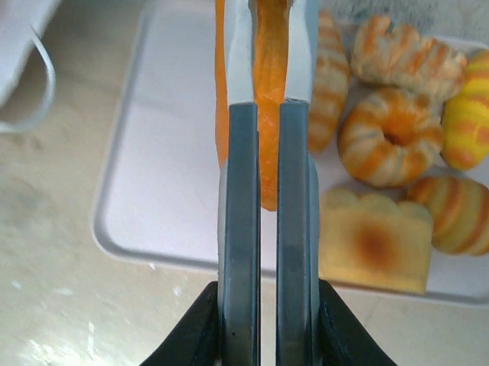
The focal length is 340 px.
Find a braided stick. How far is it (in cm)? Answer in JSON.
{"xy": [331, 71], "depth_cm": 30.3}
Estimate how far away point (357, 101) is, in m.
0.347
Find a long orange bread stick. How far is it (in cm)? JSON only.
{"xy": [268, 71], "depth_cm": 11.2}
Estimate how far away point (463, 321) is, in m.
0.311
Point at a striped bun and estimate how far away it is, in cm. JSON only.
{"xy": [461, 215], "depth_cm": 28.3}
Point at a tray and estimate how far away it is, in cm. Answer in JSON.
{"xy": [159, 149], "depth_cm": 32.4}
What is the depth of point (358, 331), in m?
0.067
